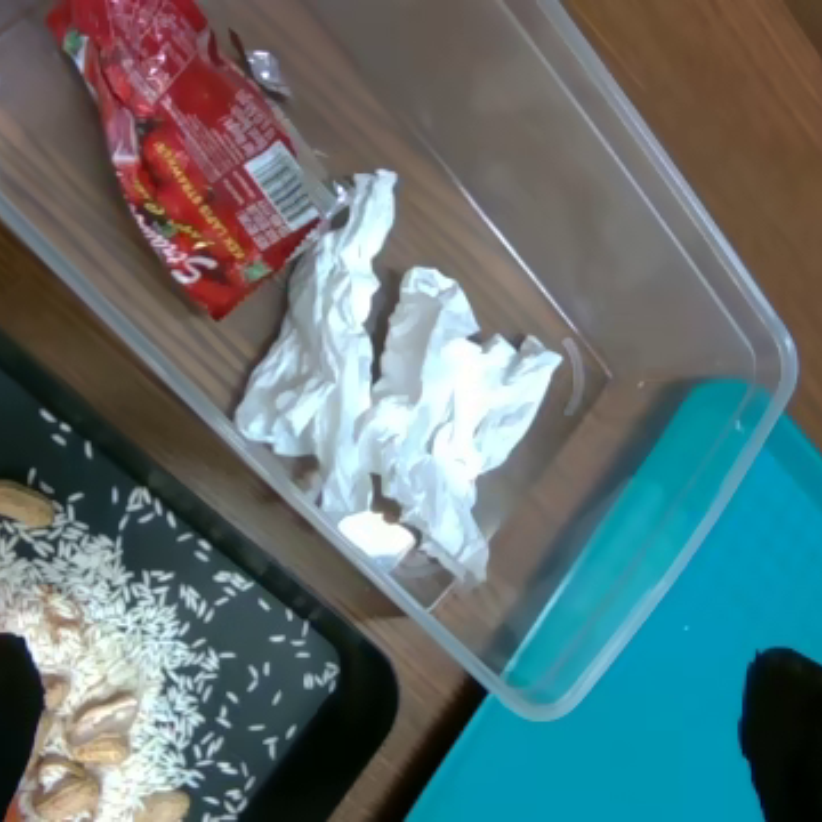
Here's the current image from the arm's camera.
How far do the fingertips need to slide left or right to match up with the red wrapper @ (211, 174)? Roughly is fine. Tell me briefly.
From here, 7 centimetres to the left.
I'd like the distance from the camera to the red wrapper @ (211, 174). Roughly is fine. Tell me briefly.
28 centimetres from the camera.
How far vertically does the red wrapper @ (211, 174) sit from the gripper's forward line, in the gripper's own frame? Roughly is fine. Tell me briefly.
About 3 centimetres up.
